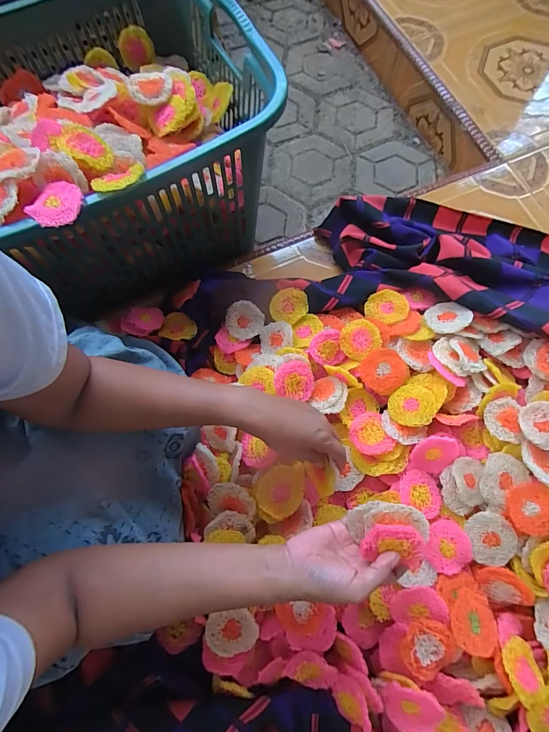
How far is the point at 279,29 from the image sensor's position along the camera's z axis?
0.957m

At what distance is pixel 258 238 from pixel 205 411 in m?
0.505

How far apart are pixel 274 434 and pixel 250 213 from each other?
16.16 inches

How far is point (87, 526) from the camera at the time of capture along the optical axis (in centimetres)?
40.0

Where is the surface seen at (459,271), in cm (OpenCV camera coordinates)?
(31.1, -15.9, 60.3)

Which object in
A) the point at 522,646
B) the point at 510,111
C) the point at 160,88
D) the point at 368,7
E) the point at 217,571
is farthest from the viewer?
the point at 368,7

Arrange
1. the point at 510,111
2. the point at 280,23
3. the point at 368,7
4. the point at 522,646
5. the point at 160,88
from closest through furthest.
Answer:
the point at 522,646
the point at 160,88
the point at 510,111
the point at 368,7
the point at 280,23

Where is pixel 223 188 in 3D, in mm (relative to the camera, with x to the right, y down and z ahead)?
(-81, -281, 568)

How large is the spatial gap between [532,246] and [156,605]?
806mm

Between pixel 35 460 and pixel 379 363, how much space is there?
0.459 meters

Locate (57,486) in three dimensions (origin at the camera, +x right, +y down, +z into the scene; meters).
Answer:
(-0.243, 0.135, 0.402)

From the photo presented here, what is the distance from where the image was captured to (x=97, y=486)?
1.381 feet

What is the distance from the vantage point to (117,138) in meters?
0.502

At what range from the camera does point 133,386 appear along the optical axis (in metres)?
0.395

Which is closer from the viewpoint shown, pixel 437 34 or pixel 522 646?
pixel 522 646

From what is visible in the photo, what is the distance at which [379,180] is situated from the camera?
82.4cm

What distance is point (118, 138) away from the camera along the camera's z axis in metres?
0.502

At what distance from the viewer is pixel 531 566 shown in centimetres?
45.2

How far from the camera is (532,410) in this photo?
482 mm

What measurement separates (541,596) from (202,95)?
907 millimetres

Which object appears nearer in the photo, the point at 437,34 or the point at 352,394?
the point at 352,394

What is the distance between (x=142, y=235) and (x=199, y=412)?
12.11 inches
